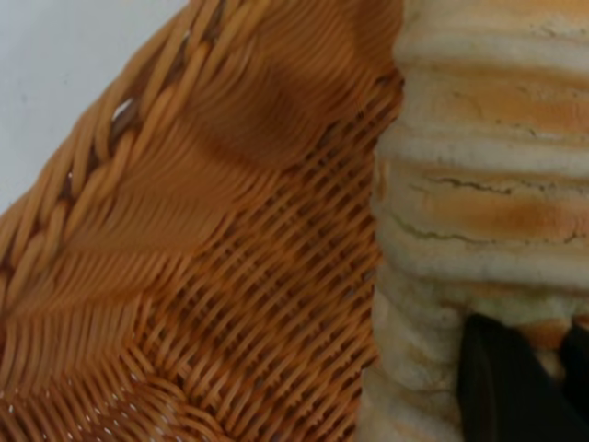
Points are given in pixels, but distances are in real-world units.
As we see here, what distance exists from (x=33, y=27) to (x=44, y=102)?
0.098ft

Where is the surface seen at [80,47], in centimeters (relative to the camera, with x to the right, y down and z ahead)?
(-8.8, -7.2, 22.7)

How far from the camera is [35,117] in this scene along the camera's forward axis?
0.754 feet

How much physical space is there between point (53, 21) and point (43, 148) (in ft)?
0.166

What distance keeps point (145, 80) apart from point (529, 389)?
0.353 ft

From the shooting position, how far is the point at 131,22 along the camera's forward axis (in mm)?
227

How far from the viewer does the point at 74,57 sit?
22.8 cm

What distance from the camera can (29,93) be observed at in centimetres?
22.9

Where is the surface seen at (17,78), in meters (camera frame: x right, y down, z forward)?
(-0.114, -0.060, 0.228)

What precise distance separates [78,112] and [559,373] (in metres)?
0.200

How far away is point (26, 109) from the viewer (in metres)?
0.229

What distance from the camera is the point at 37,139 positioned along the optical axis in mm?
231

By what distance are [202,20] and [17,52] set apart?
0.422 feet

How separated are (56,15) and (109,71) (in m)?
0.029

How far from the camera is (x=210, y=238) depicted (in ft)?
0.708

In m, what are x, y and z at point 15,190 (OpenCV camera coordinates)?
(-0.117, -0.015, 0.233)

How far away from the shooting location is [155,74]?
0.453 feet

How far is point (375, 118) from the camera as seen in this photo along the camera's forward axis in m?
0.213
